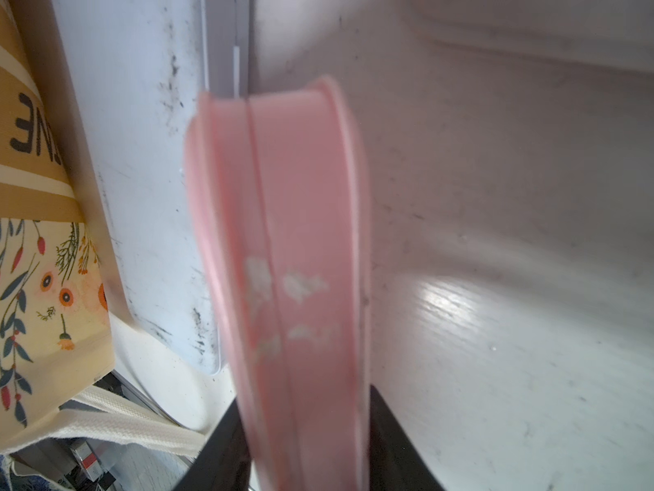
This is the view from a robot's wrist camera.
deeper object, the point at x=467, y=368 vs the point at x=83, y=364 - The point at x=83, y=364
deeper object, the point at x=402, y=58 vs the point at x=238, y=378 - The point at x=402, y=58
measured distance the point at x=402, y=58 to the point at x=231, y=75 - 6.2 centimeters
